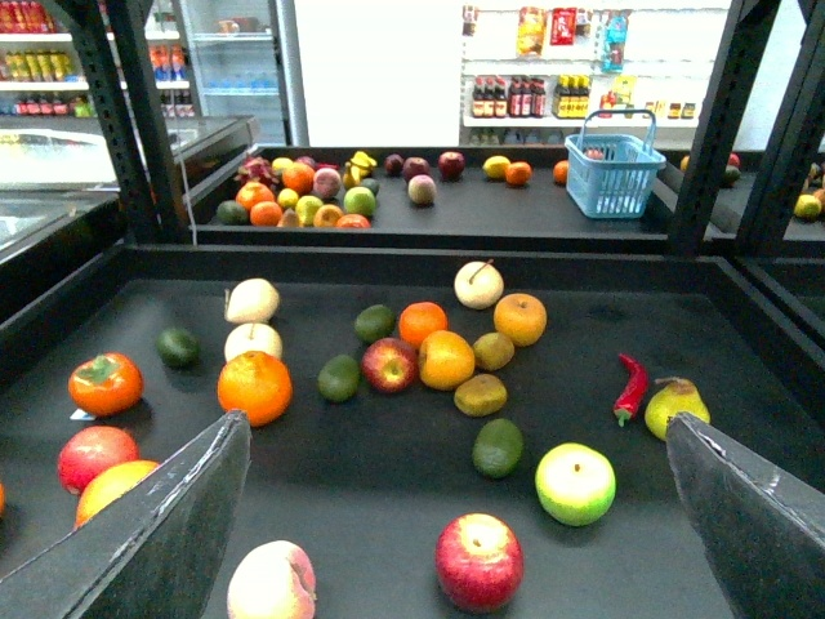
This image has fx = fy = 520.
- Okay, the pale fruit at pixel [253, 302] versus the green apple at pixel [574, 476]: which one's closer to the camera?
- the green apple
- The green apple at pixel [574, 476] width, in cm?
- roughly 8.4 centimetres
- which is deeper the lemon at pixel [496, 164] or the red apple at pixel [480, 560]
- the lemon
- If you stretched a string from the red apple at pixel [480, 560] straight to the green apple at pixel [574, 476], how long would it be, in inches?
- roughly 6.0 inches
